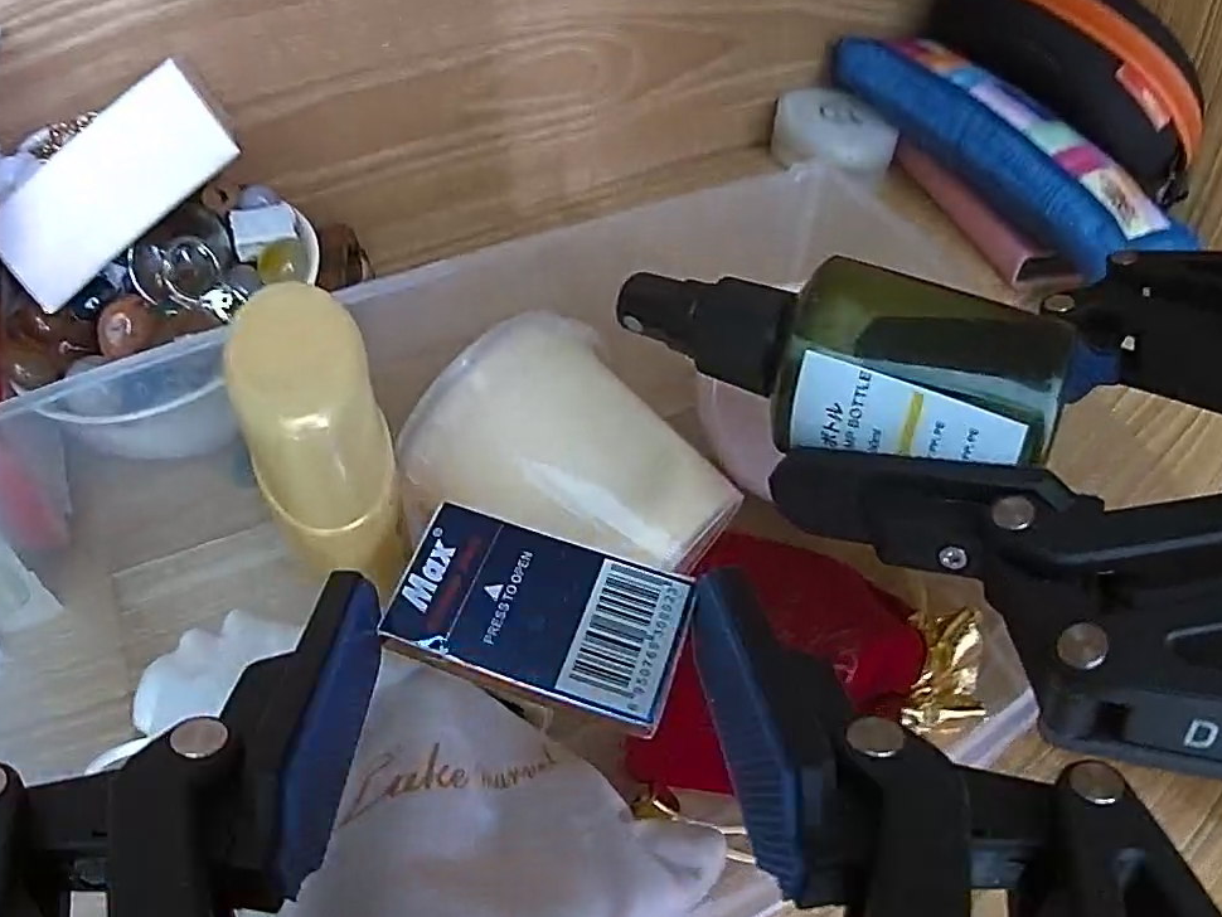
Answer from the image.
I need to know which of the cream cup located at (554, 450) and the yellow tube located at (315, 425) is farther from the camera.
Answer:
The cream cup is further.
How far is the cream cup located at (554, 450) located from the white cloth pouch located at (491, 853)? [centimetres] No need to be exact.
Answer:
Around 9 cm, point to point.
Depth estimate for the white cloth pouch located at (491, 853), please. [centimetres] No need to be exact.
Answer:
Depth: 10 cm.
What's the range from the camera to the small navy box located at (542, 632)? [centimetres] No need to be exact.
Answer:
I'd say 12 cm.
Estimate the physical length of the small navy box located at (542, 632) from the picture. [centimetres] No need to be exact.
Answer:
Somewhere around 5 cm.
